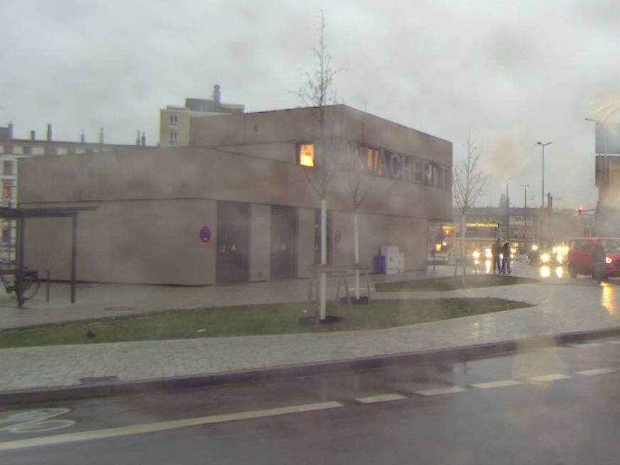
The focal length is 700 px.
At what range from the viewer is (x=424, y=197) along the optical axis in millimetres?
39203

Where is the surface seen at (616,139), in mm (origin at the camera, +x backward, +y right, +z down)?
(-24920, 11561, -3384)

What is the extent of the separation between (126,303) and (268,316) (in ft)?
17.9

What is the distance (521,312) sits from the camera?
44.6 feet

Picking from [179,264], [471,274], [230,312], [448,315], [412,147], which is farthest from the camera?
[412,147]

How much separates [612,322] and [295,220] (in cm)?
1892

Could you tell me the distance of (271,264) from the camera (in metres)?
28.3

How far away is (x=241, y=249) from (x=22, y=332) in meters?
13.7

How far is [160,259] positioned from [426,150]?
19549 mm

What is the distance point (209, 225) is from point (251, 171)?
3.08 m

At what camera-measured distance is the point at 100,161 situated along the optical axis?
2666 cm

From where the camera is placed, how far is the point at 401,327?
11392mm

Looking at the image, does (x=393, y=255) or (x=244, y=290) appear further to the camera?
(x=393, y=255)

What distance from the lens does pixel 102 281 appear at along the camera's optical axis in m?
26.5

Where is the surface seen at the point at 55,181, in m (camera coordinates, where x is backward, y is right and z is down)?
(-27.98, -9.26, -1.82)

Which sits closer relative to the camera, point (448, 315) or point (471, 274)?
point (448, 315)

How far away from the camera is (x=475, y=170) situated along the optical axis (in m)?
25.8

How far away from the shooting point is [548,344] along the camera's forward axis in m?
9.83

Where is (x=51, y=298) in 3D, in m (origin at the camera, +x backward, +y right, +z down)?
(-19.89, -6.67, 1.65)

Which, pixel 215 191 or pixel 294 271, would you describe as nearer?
pixel 215 191

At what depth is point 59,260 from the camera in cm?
2801

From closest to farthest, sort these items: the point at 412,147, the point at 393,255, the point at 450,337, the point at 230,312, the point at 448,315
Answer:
the point at 450,337 → the point at 448,315 → the point at 230,312 → the point at 393,255 → the point at 412,147

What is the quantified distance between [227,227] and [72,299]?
680 centimetres
